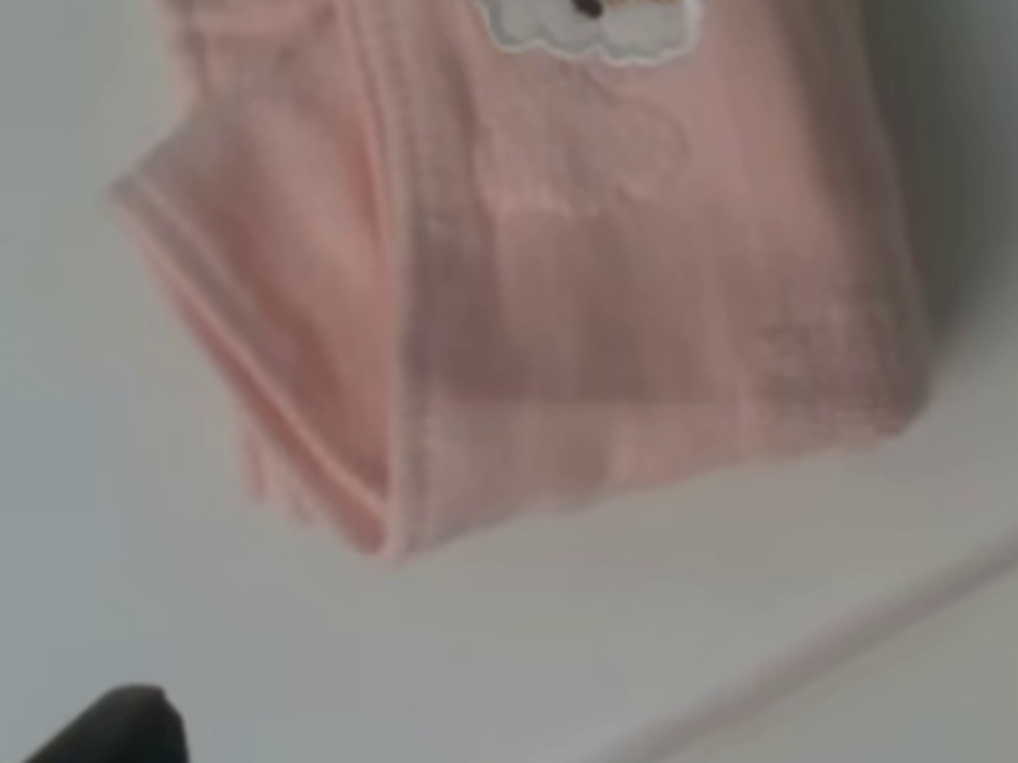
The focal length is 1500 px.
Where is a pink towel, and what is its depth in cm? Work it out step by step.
Position in the image: (515, 216)
Endpoints: (124, 211), (871, 93)
Apparent span = √((871 - 124)² + (211 - 93)²) = 756 px
Physical span ≈ 12.7 cm
Distance = focal length · physical span / apparent span = 1500 · 12.7 / 756 = 25.2 cm
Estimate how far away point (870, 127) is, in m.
0.255
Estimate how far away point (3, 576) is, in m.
0.293
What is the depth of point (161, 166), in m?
0.254
